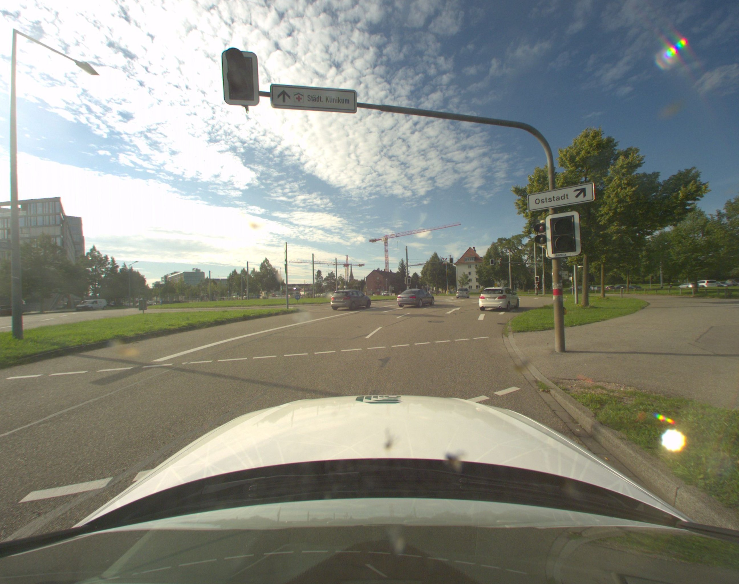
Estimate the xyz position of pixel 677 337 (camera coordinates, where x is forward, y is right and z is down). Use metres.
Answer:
(7.11, 7.79, 1.20)

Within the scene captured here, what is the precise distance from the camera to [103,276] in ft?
179

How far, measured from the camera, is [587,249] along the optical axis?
14759 millimetres

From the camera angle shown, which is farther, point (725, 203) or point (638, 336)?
point (725, 203)

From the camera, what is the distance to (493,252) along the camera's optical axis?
58996mm

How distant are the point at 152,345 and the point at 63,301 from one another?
10073cm

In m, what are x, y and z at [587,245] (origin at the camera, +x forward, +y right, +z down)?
(14.67, 11.31, -2.35)

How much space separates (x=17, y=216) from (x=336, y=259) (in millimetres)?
52578

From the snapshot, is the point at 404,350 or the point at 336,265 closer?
the point at 404,350

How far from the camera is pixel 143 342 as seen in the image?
8587 millimetres

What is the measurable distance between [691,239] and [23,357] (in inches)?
1713

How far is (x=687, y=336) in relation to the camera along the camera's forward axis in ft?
23.9

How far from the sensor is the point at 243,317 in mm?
14986

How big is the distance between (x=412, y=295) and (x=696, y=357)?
16.6 metres

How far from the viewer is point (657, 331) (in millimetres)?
8005

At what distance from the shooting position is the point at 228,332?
1027cm

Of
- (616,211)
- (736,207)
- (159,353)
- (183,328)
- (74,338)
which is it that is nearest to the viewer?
(159,353)

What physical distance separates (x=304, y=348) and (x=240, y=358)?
159 cm

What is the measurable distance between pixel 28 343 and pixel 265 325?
6.58 meters

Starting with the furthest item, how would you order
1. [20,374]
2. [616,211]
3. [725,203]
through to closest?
1. [725,203]
2. [616,211]
3. [20,374]

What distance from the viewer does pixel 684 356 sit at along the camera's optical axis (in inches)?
216

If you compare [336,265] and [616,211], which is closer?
[616,211]

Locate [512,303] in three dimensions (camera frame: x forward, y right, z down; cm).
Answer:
(1818, 909, 87)
